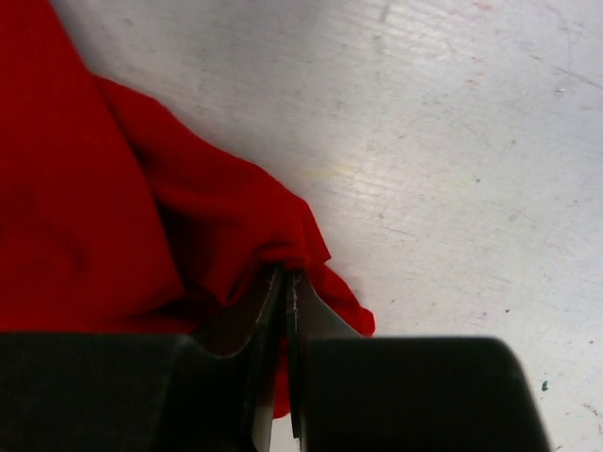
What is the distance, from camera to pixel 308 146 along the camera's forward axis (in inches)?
5.10

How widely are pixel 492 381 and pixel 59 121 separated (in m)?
0.129

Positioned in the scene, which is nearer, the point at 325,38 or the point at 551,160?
the point at 325,38

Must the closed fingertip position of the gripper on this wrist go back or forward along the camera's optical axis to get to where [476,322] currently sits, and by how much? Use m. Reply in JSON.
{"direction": "forward", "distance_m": 0.024}

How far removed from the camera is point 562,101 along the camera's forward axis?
12.5 cm

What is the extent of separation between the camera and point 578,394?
20.1cm

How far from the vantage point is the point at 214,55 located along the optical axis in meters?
0.114

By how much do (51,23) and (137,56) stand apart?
2.3 cm

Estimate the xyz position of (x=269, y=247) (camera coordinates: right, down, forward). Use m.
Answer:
(-0.011, 0.006, 0.133)

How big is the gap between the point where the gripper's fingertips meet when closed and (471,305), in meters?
0.088

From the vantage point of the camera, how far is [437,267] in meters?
0.157

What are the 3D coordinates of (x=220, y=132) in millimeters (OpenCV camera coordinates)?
(-28, -34, 126)

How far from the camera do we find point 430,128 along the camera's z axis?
0.128 meters

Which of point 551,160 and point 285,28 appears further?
point 551,160

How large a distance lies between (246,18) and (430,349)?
11.1 cm

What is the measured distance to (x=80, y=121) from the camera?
11.2 cm

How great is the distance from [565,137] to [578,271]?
0.066 m

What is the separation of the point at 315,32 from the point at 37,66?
8.2 cm

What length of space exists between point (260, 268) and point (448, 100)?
87 mm

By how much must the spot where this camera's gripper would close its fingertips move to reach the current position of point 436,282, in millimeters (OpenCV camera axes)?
(65, 5, 12)

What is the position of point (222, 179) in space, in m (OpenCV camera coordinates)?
(-0.027, -0.018, 0.127)

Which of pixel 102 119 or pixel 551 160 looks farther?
pixel 551 160

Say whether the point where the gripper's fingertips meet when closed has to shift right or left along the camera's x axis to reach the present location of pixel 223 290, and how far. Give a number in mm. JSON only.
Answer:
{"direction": "left", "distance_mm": 24}

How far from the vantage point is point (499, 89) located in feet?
0.403

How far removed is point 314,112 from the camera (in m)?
0.124
